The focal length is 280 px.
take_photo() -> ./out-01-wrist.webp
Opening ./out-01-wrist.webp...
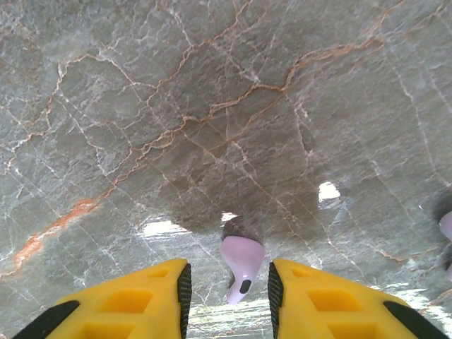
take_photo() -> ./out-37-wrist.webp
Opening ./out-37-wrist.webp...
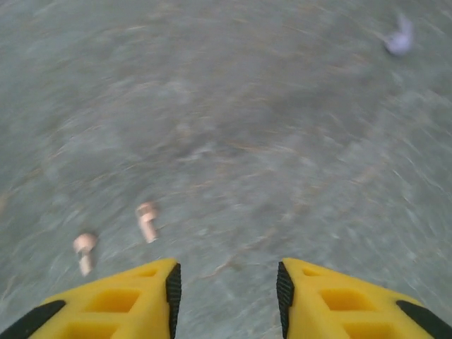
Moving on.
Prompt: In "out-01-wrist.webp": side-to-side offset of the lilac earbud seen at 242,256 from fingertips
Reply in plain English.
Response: Roughly 0.5 centimetres to the right for the lilac earbud seen at 242,256.

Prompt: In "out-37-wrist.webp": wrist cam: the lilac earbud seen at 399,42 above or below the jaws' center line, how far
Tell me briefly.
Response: Estimate: 6.6 centimetres up.

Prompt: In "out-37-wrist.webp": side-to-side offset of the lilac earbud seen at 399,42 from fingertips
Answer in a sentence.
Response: It comes to 14.8 centimetres to the right.

